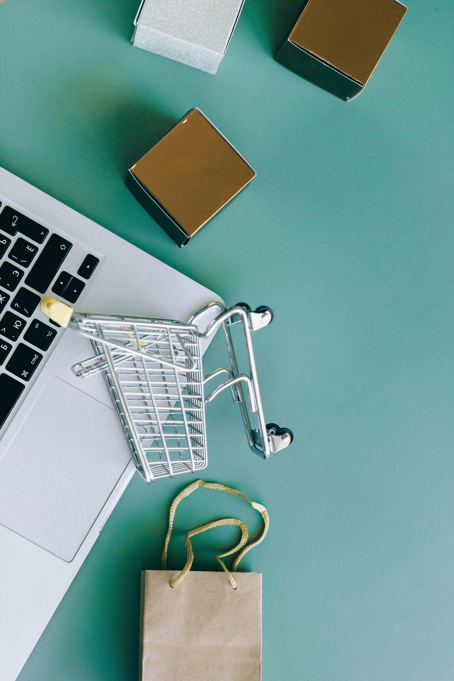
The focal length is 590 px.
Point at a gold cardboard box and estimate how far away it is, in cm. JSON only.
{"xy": [188, 177], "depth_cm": 40.9}
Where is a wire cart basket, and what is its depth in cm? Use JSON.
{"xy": [175, 384], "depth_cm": 38.2}
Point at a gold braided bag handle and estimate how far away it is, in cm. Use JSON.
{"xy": [210, 526], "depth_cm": 45.2}
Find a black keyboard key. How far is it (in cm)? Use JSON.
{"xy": [48, 263], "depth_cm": 40.1}
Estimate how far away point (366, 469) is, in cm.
47.7
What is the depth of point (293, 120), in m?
0.46
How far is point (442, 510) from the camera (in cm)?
48.9
